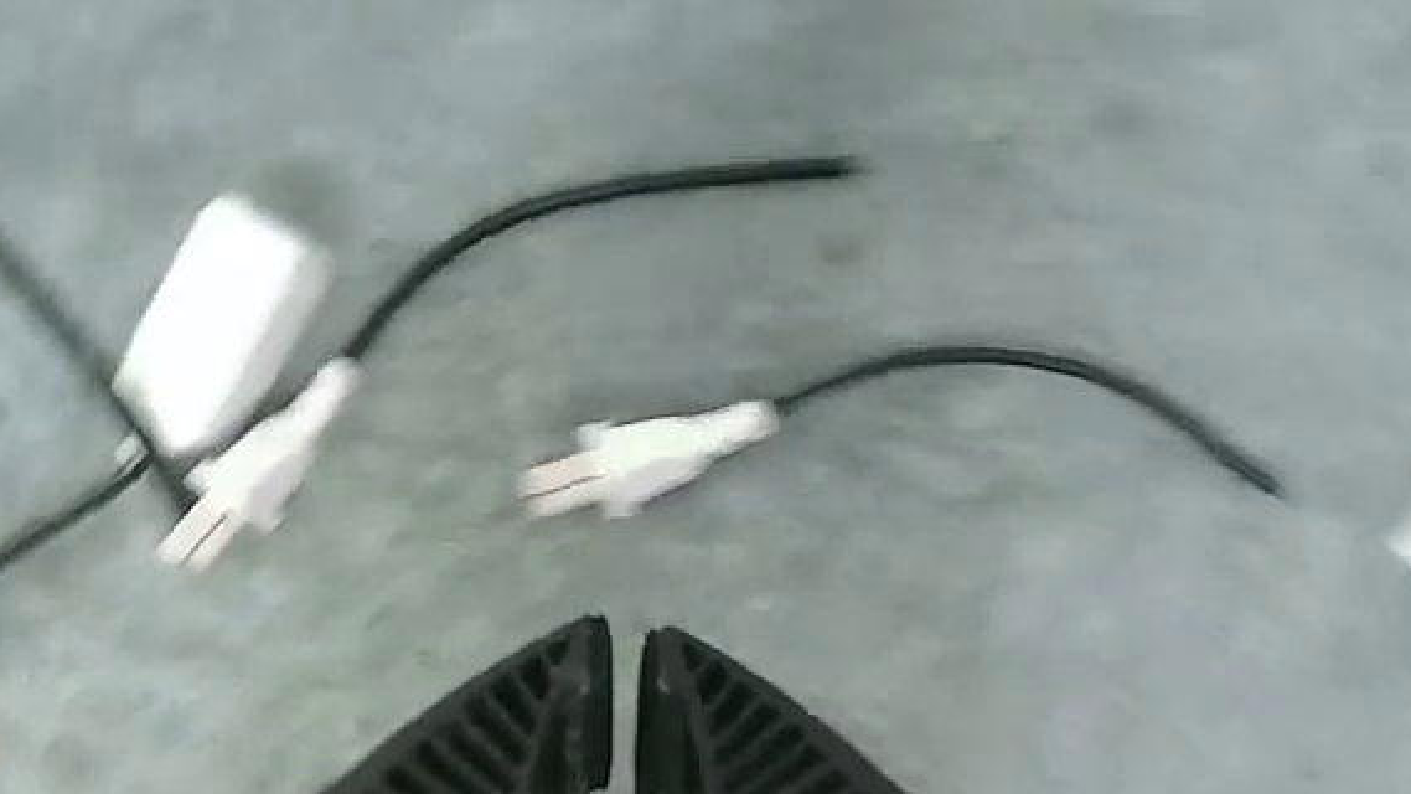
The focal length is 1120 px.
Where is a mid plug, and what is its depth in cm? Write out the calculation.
Location: (264, 472)
Edge pixels: (161, 558), (331, 421)
Size in pixels = sqrt((331 - 161)^2 + (558 - 421)^2) = 218 px
Physical size: about 5.0 cm
Distance from the camera = focal length * physical size / size in pixels = 1120 * 5.0 / 218 = 25.7 cm
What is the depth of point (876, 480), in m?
0.253
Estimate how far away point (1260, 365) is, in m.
0.254
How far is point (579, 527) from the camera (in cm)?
25.3
